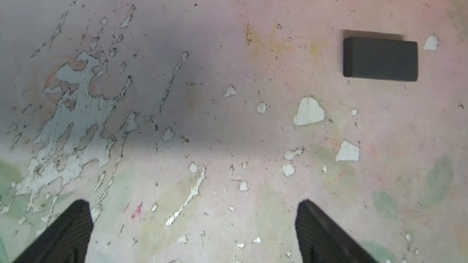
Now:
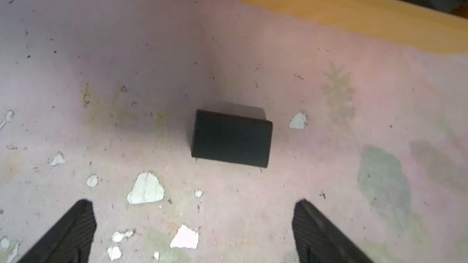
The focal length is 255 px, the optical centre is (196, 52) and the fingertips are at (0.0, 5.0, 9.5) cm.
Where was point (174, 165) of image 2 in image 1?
[330, 89]
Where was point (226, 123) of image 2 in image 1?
[378, 44]
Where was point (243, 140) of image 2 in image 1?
[393, 58]
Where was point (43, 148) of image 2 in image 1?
[217, 82]
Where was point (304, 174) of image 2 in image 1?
[442, 88]
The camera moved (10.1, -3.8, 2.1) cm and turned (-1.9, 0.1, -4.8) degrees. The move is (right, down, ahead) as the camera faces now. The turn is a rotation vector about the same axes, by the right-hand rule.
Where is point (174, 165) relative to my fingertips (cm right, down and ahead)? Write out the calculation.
Same point in image 1: (330, 89)
Lens distortion: small
Corrected for the turn = (330, 89) rotated by (1.9, -0.1, 4.8) degrees = (326, 91)
Shift in x = 326 - 174 = 152 px
Pixels from centre = 326 - 196 = 130 px
Depth = (focal length * move right - pixels from centre * move ahead) / shift = (255 * 10.1 - 130 * 2.1) / 152 = (2575.5 - 273) / 152 = 2302.5 / 152 = 15.1 cm
Right of the camera ~ -1.3 cm
Down from the camera ~ 6.3 cm
From the fingertips = (right, down, depth) - fingertips = (-1.3, 6.3, 15.1) - (0.0, 5.0, 9.5) = (-1.3, 1.3, 5.6) cm
Between the fingers? no
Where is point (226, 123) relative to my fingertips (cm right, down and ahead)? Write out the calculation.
Same point in image 1: (378, 44)
Lens distortion: small
Corrected for the turn = (378, 44) rotated by (1.9, -0.1, 4.8) degrees = (378, 51)
Shift in x = 378 - 226 = 152 px
Pixels from centre = 378 - 196 = 182 px
Depth = (focal length * move right - pixels from centre * move ahead) / shift = (255 * 10.1 - 182 * 2.1) / 152 = (2575.5 - 382.2) / 152 = 2193.3 / 152 = 14.4 cm
Right of the camera ~ 1.7 cm
Down from the camera ~ 3.8 cm
From the fingertips = (right, down, depth) - fingertips = (1.7, 3.8, 14.4) - (0.0, 5.0, 9.5) = (1.7, -1.2, 4.9) cm
Between the fingers? no
